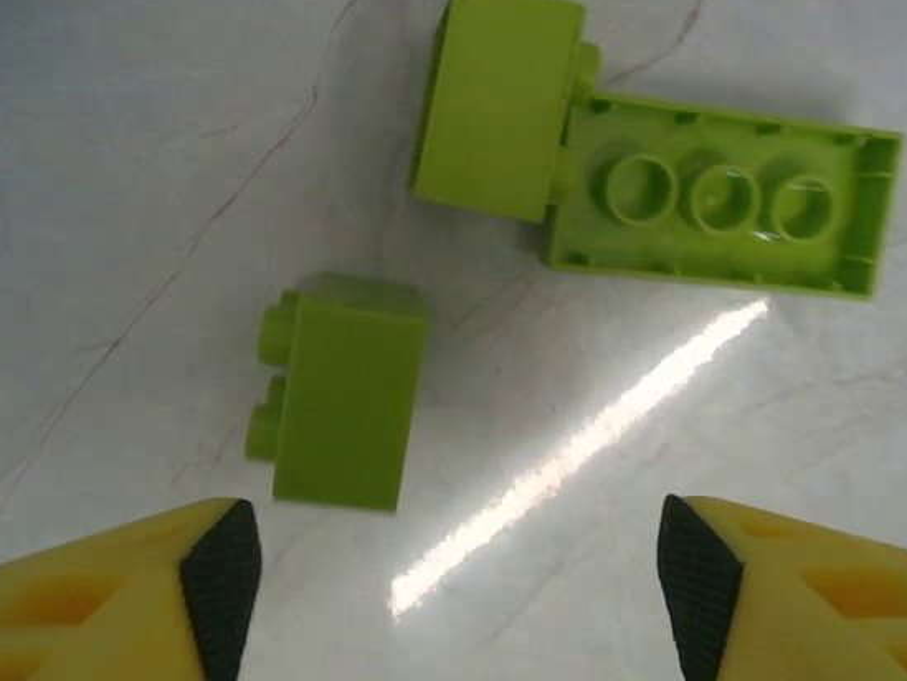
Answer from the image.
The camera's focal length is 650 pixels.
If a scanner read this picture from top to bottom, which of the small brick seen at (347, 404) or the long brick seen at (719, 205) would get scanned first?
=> the long brick
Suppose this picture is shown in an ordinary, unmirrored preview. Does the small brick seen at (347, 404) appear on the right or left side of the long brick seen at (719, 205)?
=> left
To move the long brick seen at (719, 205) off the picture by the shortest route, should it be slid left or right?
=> right
